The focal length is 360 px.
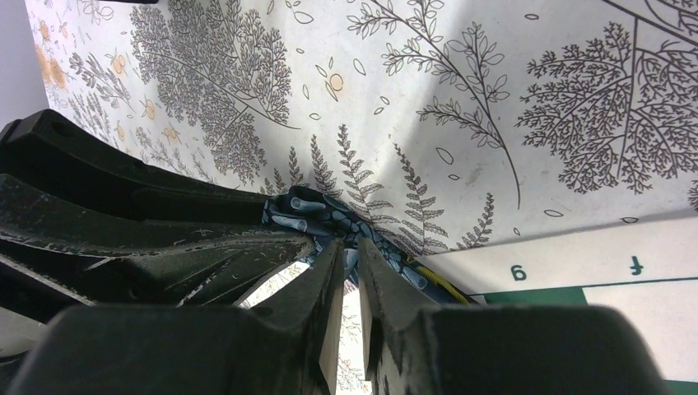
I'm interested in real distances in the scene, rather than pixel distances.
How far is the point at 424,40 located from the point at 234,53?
0.361ft

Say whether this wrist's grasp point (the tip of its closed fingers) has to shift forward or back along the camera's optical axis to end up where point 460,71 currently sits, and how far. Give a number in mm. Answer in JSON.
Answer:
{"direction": "back", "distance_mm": 23}

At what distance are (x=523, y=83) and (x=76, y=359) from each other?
0.128 m

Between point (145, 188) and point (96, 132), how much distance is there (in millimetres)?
251

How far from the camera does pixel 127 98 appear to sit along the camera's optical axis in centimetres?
28.0

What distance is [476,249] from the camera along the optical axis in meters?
0.146

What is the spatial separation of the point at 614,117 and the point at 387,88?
0.257 ft

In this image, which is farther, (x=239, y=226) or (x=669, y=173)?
(x=239, y=226)

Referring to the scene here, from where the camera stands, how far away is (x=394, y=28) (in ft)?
0.441

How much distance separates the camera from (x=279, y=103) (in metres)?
0.184

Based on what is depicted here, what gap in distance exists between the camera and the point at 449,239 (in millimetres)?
152

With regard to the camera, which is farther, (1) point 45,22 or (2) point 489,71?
(1) point 45,22

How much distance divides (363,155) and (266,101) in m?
0.065

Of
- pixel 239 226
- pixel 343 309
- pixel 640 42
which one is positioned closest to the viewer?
pixel 640 42

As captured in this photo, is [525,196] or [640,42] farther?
[525,196]

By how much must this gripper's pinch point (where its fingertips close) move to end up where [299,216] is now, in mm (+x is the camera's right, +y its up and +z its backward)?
(-25, 11, -22)

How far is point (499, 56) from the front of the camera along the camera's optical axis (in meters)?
0.117

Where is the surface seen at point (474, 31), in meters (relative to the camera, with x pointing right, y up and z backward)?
(0.041, 0.057, -0.119)

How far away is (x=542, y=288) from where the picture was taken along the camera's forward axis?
13.4 centimetres

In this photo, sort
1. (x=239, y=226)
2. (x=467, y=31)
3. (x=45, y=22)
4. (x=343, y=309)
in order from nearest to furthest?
1. (x=467, y=31)
2. (x=239, y=226)
3. (x=343, y=309)
4. (x=45, y=22)

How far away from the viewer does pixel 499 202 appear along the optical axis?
134mm

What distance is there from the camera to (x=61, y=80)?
351mm

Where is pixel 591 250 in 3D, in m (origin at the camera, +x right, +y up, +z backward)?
(0.081, -0.017, -0.120)

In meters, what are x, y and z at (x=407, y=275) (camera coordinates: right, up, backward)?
(0.025, -0.034, -0.163)

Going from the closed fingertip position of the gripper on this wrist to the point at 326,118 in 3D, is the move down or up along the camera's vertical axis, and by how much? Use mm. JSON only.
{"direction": "up", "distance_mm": 58}

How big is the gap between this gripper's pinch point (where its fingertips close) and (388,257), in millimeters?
26
